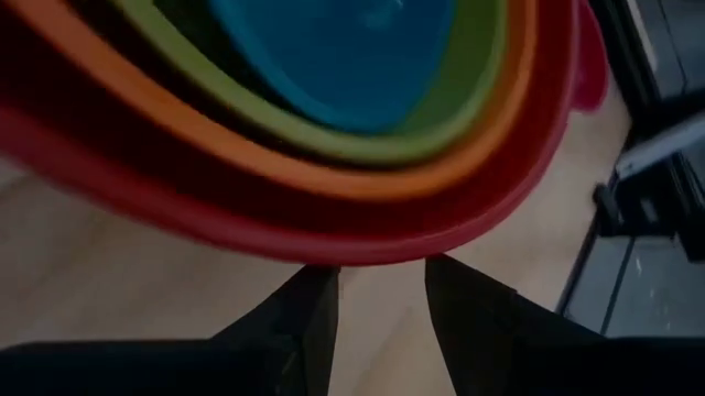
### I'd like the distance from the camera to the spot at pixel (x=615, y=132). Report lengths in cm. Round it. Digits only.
53

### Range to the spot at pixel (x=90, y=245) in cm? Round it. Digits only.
15

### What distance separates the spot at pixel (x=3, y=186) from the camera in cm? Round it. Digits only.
14

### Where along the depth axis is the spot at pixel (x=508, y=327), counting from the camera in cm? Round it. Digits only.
6

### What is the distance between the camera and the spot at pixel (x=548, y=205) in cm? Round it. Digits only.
40

